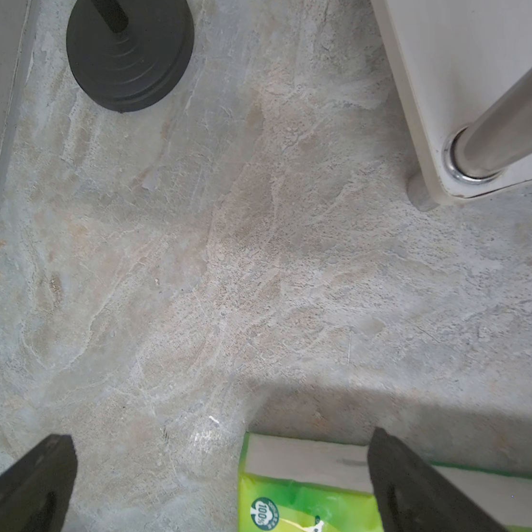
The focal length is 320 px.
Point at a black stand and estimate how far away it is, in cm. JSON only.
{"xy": [132, 25], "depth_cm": 25.8}
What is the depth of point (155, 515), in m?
0.253
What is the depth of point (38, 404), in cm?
27.8
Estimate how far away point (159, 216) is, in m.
0.266
